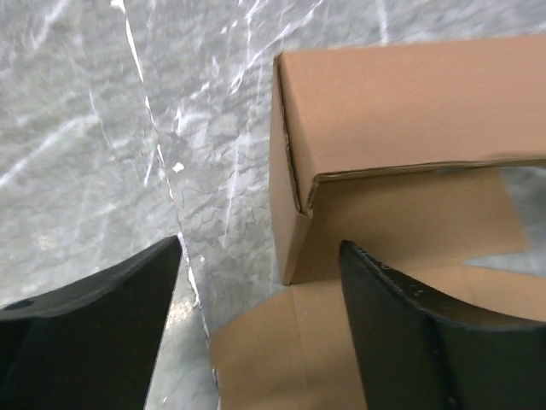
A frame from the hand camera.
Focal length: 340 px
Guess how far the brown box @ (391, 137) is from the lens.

9.1 centimetres

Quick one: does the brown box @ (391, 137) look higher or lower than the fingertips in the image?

Higher

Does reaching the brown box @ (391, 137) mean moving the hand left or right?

Right

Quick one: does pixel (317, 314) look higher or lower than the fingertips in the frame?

Lower

